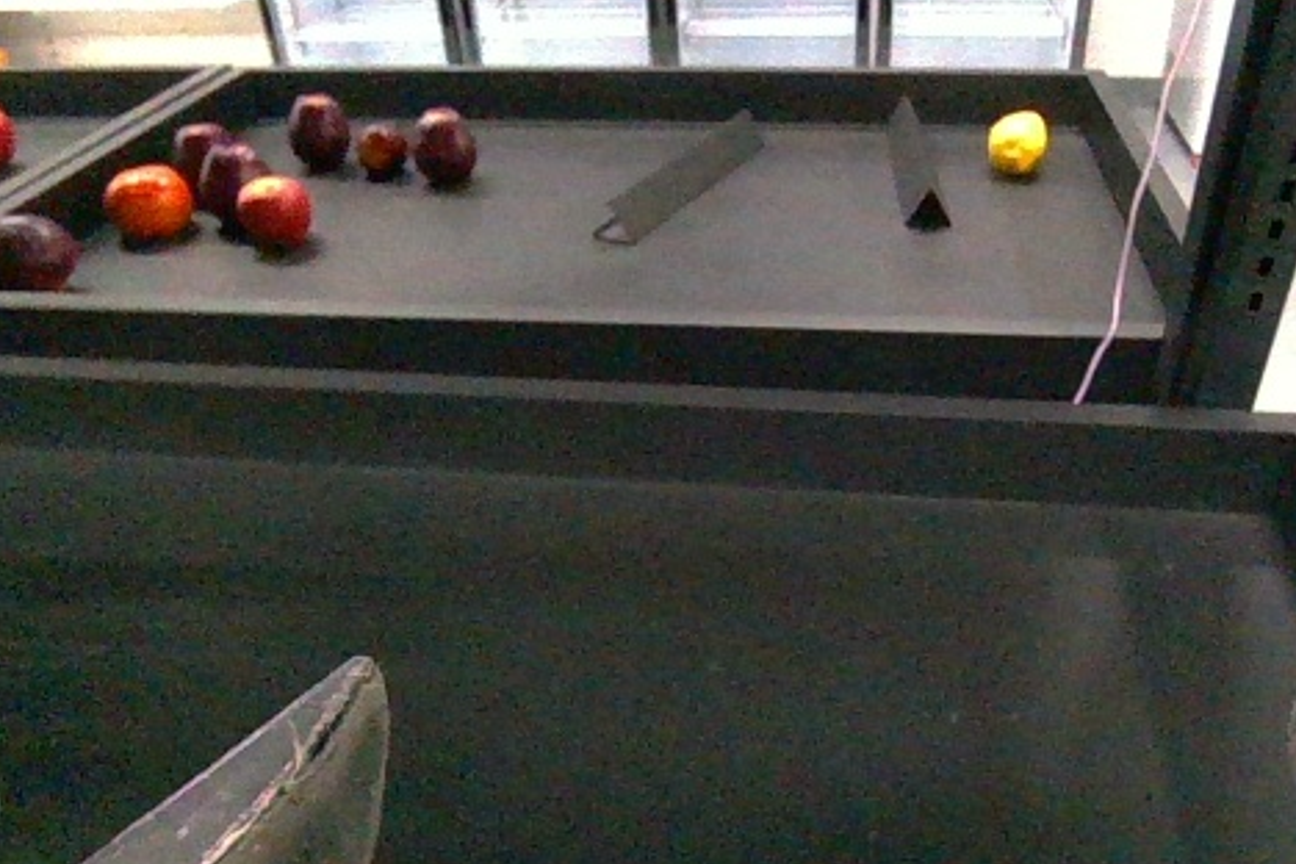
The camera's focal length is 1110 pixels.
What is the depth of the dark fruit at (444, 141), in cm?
132.6
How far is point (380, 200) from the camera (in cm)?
127.4
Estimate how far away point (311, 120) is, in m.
1.357
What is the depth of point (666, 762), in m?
0.587
